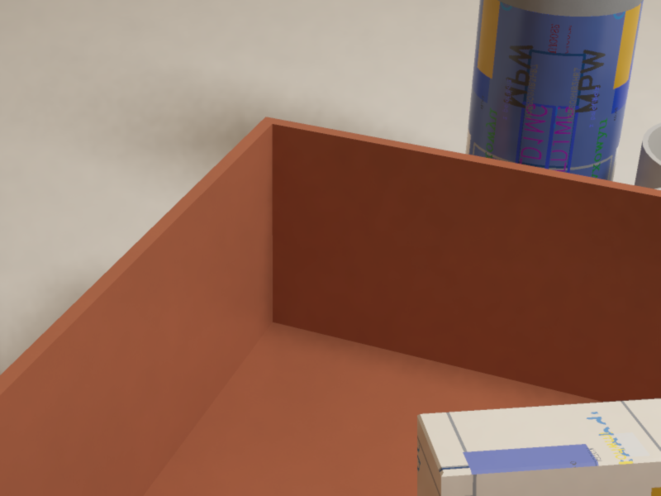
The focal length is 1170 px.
**Which one is more in the foreground, the surface at (302, 431) or the surface at (576, 465)?**
The surface at (576, 465)

**Please tell me the depth of the surface at (365, 372) as seen from the camera. (Unit: m)**
0.594 metres

**what is distance between the surface at (393, 193) and the surface at (449, 273)
(Unit: m)**
0.049 metres

